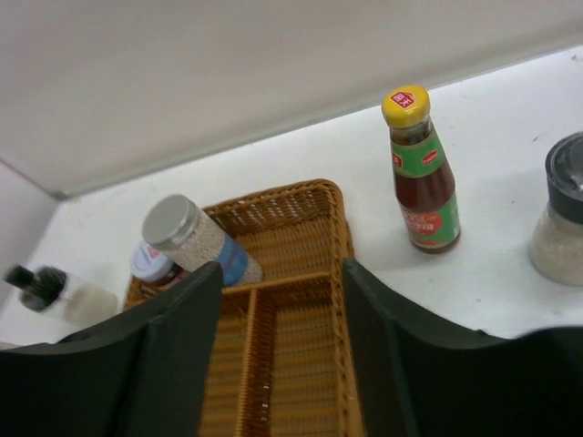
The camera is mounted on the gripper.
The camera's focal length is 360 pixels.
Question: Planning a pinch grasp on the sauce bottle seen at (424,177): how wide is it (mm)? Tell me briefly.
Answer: I'd say 43 millimetres.

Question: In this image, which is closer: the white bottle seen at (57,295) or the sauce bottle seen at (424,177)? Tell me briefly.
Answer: the sauce bottle

